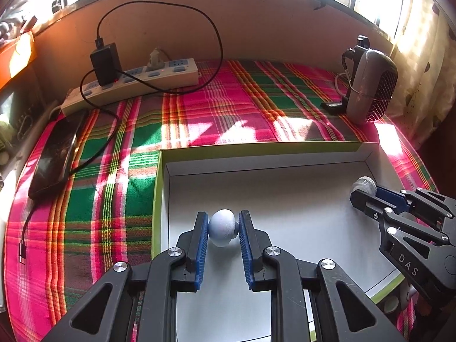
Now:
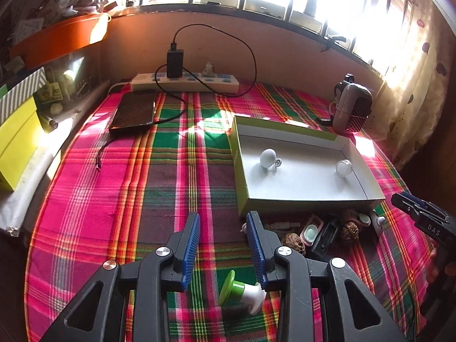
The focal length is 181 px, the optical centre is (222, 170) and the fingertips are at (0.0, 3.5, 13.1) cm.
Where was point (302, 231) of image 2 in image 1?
out of view
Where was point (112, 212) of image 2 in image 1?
[47, 315]
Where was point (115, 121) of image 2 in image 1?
[34, 180]
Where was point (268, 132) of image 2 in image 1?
[232, 162]
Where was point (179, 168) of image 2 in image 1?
[93, 260]
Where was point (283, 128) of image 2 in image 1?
[260, 150]
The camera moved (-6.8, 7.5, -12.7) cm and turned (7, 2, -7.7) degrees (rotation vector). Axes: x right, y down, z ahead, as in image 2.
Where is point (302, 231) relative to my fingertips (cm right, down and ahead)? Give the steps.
Match in image 1: out of view, so can't triangulate
Depth ≈ 16.5 cm
Right of the camera ≈ 8.2 cm
Down from the camera ≈ 6.2 cm
From the fingertips = (right, down, depth) − fingertips = (8.2, 6.2, 16.5) − (0.0, 3.5, 13.1) = (8.2, 2.7, 3.4) cm
Would the fingertips close on that exact spot? no
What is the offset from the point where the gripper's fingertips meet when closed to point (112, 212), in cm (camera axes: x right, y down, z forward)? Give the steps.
Match in image 1: (47, 315)
Lens distortion: too large to triangulate
Depth ≈ 16.5 cm
Right of the camera ≈ -11.8 cm
Down from the camera ≈ 4.5 cm
From the fingertips = (right, down, depth) − fingertips = (-11.8, 4.5, 16.5) − (0.0, 3.5, 13.1) = (-11.8, 1.0, 3.4) cm
Would the fingertips close on that exact spot? no
